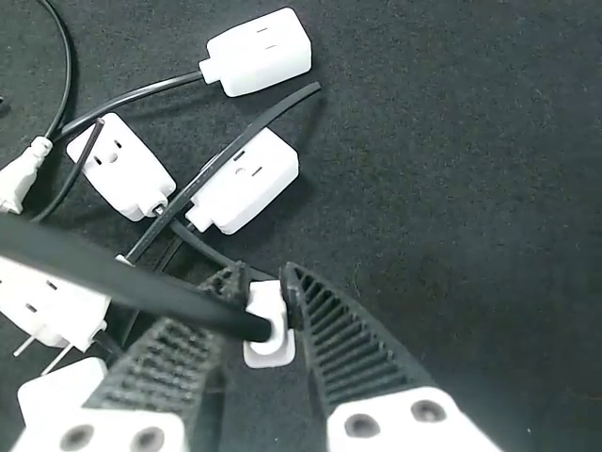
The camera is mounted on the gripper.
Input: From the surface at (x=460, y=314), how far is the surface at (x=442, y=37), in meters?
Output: About 0.149 meters.
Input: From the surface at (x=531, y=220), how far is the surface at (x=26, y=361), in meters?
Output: About 0.238 meters.
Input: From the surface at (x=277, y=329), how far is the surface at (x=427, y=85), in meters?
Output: About 0.165 meters.
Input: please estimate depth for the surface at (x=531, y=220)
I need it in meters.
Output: About 0.198 meters.
